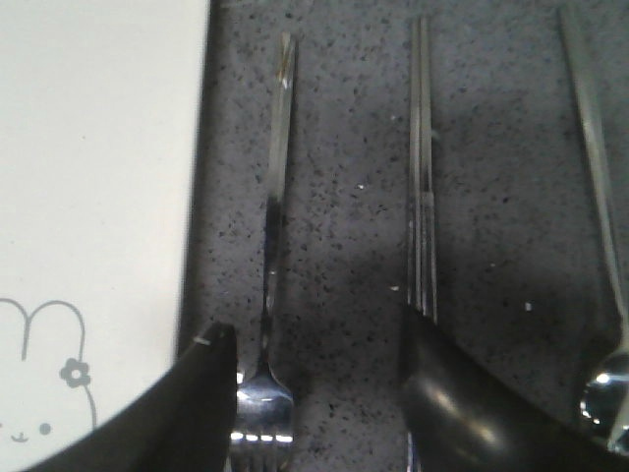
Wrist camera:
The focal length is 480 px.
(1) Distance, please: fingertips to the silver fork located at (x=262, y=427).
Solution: 8.5 cm.
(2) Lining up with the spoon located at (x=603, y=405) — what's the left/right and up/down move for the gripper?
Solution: Right by 11.0 cm, then down by 6.1 cm.
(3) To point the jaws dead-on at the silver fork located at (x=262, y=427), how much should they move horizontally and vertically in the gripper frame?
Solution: Left by 2.2 cm, then down by 6.6 cm.
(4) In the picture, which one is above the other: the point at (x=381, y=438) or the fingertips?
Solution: The fingertips.
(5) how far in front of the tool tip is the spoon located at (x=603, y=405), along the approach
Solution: 5.5 cm.
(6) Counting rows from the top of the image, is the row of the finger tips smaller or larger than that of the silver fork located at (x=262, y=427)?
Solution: Smaller.
